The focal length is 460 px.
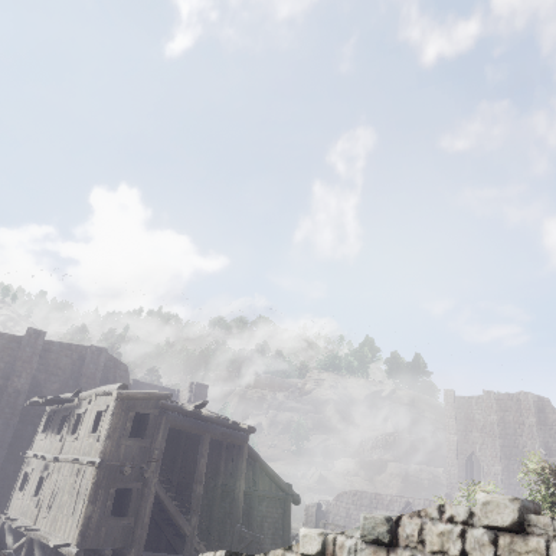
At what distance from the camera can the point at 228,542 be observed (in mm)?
22404

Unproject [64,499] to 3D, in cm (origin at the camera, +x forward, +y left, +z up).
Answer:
(1825, 857, -891)

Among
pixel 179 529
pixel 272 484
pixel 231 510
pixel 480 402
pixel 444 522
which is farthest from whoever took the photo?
pixel 480 402

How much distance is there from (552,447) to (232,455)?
4904 cm

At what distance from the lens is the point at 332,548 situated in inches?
339

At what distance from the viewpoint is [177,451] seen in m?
21.7

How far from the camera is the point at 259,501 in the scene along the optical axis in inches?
955

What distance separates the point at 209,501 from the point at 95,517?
6.77 meters

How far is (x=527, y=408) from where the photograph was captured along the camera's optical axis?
59.0 meters

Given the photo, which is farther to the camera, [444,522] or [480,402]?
[480,402]

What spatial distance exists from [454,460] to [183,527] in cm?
5114

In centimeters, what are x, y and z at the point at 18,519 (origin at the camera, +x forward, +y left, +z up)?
(2073, 1184, -1106)

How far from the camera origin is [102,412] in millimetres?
18801

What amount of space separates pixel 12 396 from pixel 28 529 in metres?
13.2

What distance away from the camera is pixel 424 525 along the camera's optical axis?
759 centimetres

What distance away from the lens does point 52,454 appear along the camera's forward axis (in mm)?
21391

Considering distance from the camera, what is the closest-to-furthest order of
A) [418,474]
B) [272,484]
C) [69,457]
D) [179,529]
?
[69,457] → [179,529] → [272,484] → [418,474]

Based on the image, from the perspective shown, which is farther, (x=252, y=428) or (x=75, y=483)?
(x=252, y=428)

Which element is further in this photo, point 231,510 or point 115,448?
point 231,510

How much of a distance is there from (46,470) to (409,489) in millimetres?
70275

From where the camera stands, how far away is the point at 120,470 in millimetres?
17753

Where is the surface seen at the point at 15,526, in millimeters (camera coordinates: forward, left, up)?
(19025, 10991, -10452)

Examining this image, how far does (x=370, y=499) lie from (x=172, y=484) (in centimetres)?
2981
